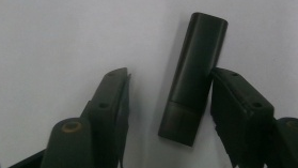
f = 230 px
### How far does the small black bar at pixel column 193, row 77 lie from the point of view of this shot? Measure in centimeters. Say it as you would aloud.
Eleven centimetres

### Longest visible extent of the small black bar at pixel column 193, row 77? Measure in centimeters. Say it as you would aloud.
Six centimetres

